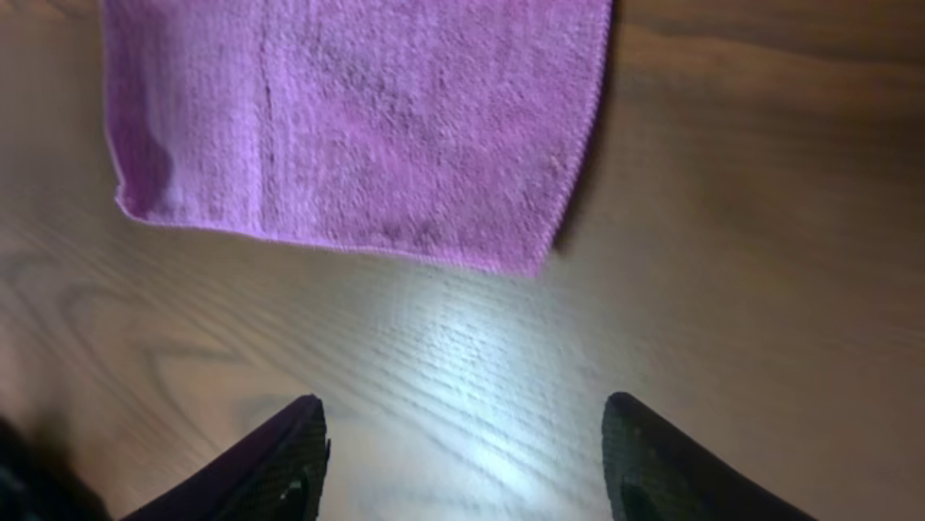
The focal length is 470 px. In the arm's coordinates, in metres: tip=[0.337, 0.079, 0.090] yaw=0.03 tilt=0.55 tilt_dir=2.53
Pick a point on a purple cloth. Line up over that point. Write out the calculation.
Purple cloth: pixel (354, 125)
Where the gripper would land: (575, 319)
Offset right in the picture ~ -0.109 m
Offset up in the picture ~ 0.083 m
Picture right, in the arm's axes = (cos(yaw), sin(yaw)) = (cos(0.03), sin(0.03)) = (1.000, 0.030)
Picture up, in the arm's axes = (-sin(yaw), cos(yaw)) = (-0.030, 1.000)
Move = offset right * picture right + offset up * picture up = -0.109 * (1.000, 0.030) + 0.083 * (-0.030, 1.000) = (-0.111, 0.080) m
New position = tip + move = (0.337, 0.079) + (-0.111, 0.080) = (0.226, 0.159) m
Length of the move = sqrt((-0.111)**2 + 0.080**2) = 0.137 m
Lined up before moving (within 0.02 m)? 0.137 >= 0.02, so no
